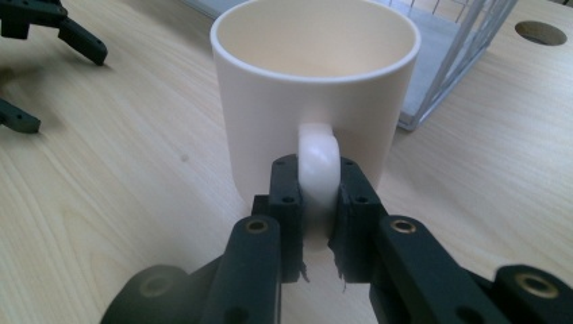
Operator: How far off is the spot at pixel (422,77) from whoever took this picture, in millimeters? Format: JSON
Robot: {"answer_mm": 252}
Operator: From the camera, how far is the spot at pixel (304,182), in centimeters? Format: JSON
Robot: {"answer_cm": 8.4}
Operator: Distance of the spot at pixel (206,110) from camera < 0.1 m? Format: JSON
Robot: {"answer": false}
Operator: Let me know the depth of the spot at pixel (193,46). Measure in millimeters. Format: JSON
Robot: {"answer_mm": 302}
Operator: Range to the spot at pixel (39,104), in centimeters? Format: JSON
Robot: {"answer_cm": 25.0}
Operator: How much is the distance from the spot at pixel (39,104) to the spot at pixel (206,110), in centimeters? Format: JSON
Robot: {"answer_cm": 14.4}
